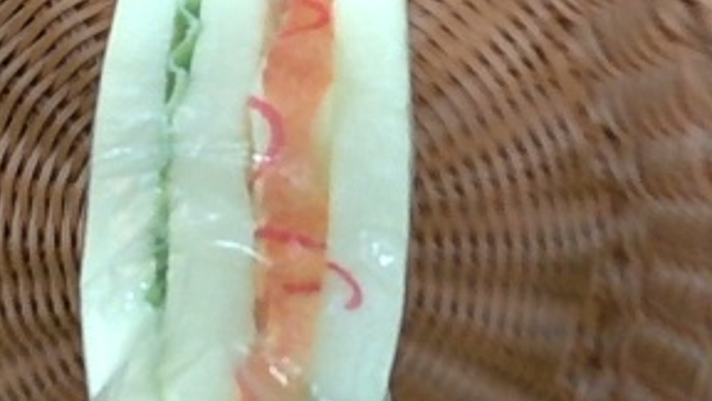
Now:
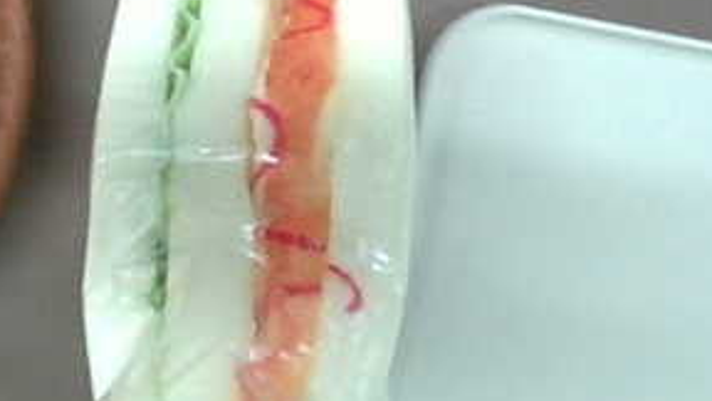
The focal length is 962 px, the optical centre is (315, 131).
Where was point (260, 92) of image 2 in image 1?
moved
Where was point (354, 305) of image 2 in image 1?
moved
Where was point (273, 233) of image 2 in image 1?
moved
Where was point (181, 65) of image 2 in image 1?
moved
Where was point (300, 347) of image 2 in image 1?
moved
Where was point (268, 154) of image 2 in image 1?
moved
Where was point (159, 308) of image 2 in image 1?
moved
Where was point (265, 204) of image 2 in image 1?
moved
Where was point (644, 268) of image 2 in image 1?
out of view
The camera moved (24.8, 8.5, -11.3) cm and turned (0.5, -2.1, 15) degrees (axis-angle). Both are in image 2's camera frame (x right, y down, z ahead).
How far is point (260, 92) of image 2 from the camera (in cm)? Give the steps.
In image 1: it moved, so can't triangulate
Depth by eye ~ 14.9 cm
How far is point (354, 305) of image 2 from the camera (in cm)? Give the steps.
In image 1: it moved, so can't triangulate
Depth by eye ~ 13.4 cm
